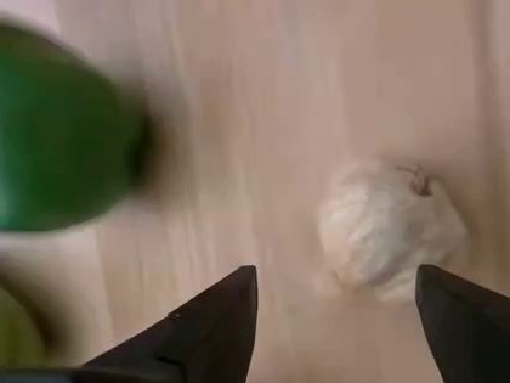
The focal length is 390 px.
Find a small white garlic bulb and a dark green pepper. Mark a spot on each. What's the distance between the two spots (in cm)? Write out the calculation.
Small white garlic bulb: pixel (392, 230), depth ≈ 12.3 cm
Dark green pepper: pixel (26, 125), depth ≈ 12.8 cm
Difference in the image plane ≈ 12.4 cm
Depth difference = 12.8 − 12.3 = 0.5 cm
Straight-line distance = √(difference in the image plane² + depth difference²) = √(12.4² + 0.5²) = 12.4 cm
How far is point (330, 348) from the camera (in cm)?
16.4
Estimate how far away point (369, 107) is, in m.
0.146
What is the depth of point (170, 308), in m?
0.192
